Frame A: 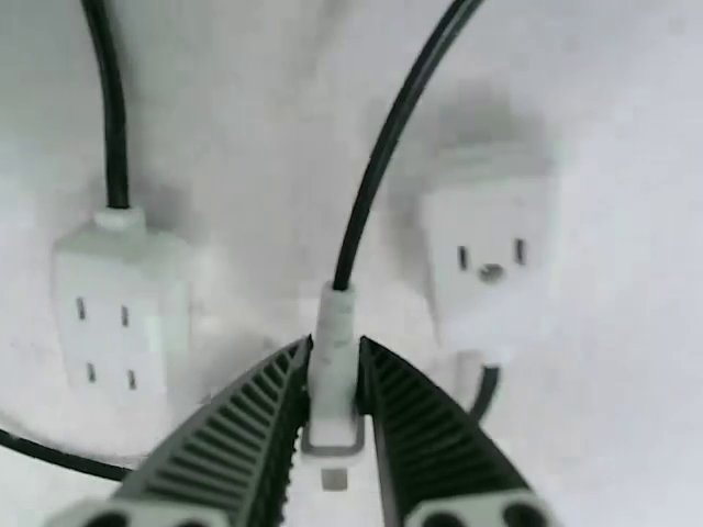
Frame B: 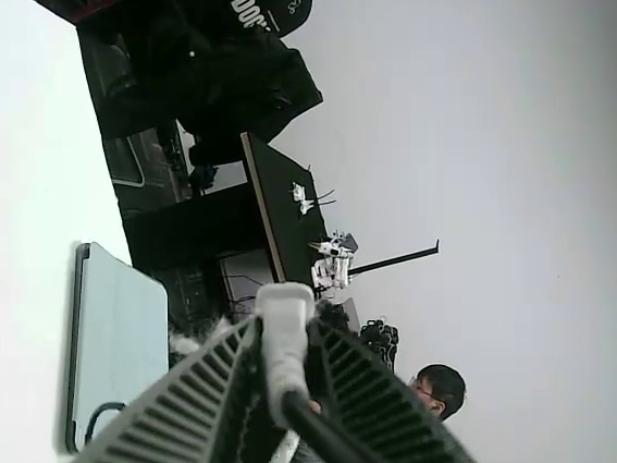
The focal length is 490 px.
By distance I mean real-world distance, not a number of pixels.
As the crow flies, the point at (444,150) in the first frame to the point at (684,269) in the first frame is 0.068 meters.
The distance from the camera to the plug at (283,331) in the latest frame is 0.114 meters.
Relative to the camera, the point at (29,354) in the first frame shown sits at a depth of 0.170 meters.
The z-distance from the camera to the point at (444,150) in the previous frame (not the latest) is 0.117 meters.
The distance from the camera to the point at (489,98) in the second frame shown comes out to 2.452 meters.
